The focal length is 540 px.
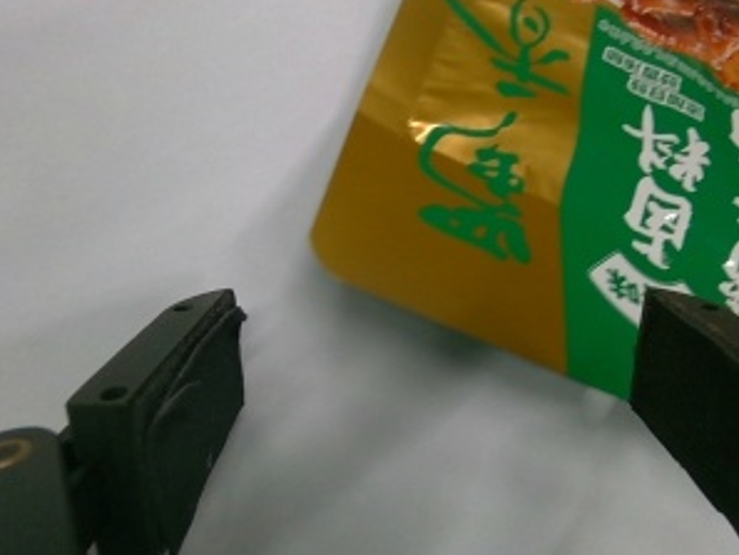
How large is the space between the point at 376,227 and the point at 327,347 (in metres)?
0.028

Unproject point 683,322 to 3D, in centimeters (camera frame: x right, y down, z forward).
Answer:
(4.9, 0.7, 8.3)

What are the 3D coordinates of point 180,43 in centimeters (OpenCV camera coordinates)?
(-4.5, -5.6, 13.1)

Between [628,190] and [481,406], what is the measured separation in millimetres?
76

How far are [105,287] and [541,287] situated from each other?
92 millimetres

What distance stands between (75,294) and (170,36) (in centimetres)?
6.7

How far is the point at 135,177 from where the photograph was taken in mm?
116

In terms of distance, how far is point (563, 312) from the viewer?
0.397ft

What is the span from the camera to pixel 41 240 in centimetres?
10.6

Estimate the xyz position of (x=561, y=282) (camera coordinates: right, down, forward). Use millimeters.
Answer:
(45, 1, 126)

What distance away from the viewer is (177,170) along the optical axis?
0.120m

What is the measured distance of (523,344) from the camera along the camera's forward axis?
111 mm

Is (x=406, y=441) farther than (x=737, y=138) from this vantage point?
No

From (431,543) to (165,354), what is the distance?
0.236 ft

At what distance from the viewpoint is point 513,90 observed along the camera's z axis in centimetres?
15.1

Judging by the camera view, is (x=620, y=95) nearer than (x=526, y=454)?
No

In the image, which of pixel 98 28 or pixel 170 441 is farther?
pixel 98 28

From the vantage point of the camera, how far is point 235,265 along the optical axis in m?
0.117

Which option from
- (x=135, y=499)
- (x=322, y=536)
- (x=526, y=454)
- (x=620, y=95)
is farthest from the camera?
(x=620, y=95)

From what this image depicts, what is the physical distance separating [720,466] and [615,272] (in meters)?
0.069

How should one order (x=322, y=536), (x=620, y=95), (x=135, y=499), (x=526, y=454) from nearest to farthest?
1. (x=135, y=499)
2. (x=322, y=536)
3. (x=526, y=454)
4. (x=620, y=95)

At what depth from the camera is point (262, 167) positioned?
127 mm

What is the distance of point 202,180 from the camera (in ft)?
0.398
